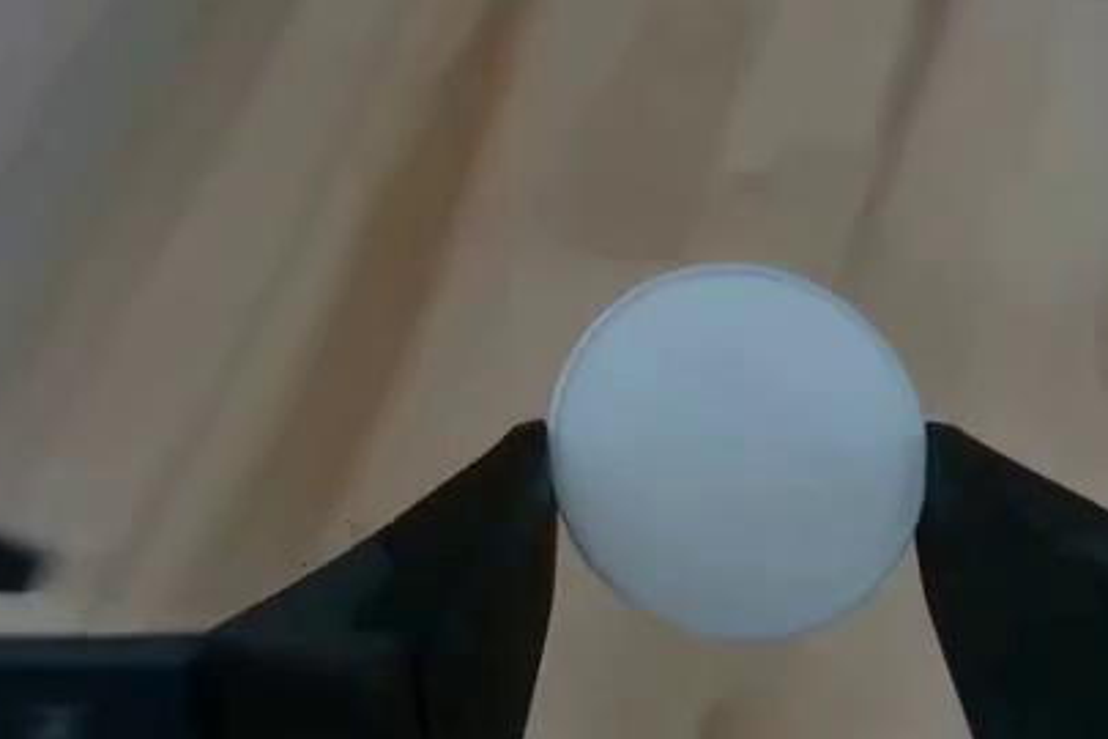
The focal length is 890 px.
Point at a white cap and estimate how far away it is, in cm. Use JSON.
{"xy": [731, 420], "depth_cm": 10.2}
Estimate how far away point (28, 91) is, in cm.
28.6
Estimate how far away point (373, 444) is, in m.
0.247
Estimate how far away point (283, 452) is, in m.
0.246
